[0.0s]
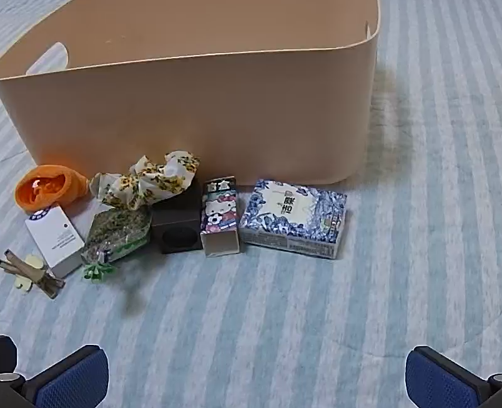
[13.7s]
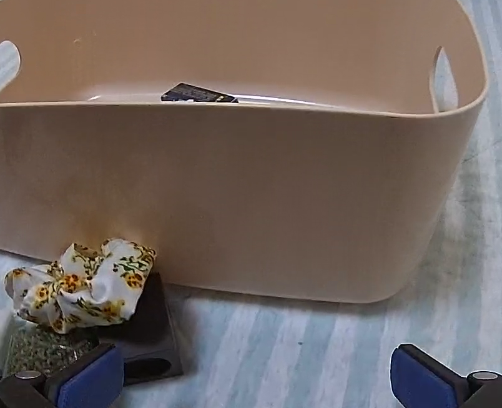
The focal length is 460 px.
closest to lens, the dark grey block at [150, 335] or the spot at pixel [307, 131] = spot at pixel [307, 131]
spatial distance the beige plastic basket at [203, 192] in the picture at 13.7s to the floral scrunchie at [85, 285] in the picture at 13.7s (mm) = 59
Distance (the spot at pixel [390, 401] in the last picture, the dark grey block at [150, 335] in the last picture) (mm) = 107
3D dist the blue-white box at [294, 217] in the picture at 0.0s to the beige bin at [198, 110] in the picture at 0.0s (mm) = 91
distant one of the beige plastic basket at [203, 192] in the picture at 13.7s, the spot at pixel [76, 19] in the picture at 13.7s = spot at pixel [76, 19] in the picture at 13.7s
